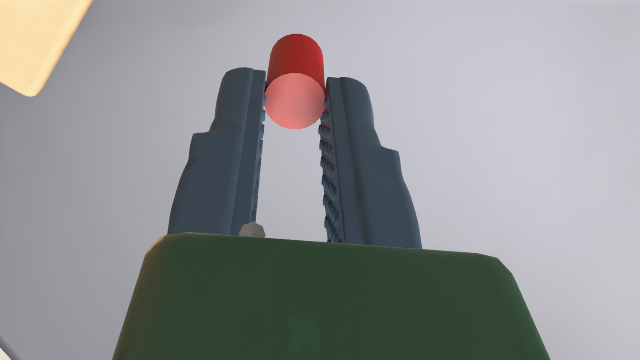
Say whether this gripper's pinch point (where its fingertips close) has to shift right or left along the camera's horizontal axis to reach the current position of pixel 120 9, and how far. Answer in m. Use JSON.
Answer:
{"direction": "left", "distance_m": 0.068}

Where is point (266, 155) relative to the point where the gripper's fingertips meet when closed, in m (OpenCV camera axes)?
(-0.016, 0.011, 0.099)

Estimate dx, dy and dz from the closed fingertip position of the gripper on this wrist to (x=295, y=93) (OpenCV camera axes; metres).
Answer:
(0.001, -0.001, -0.011)

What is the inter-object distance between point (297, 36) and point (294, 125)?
3.1 centimetres

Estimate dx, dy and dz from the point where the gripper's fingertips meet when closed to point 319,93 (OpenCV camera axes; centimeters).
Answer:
(0.7, -0.1, -1.0)

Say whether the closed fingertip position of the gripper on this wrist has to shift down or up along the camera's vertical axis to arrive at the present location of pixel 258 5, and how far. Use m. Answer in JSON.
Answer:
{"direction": "up", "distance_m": 0.045}

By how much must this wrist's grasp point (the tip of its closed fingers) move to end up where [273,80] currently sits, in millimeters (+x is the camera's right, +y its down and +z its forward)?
(-5, -4, -13)

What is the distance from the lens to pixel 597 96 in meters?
0.26

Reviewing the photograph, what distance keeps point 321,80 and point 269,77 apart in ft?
0.04

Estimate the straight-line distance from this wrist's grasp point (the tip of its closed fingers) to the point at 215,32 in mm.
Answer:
84

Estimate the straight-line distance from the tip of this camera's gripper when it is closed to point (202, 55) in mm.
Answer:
87

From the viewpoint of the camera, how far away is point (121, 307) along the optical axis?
30.8 centimetres

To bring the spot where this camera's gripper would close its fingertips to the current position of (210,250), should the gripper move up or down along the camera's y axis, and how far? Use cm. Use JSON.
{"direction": "down", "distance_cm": 2.7}

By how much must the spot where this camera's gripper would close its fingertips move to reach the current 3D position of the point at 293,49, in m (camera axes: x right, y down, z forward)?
(0.000, -0.014, 0.001)

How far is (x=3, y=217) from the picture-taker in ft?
0.90

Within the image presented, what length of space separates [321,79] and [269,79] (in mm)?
14

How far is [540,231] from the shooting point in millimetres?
298

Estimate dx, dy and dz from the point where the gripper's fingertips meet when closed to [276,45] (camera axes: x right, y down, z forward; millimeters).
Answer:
(-5, -18, 10)

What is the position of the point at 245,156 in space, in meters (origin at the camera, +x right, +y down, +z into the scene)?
(-0.015, -0.005, 0.123)

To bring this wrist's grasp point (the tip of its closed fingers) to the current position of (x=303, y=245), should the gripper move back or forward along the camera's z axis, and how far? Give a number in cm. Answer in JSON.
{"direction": "back", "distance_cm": 11.6}
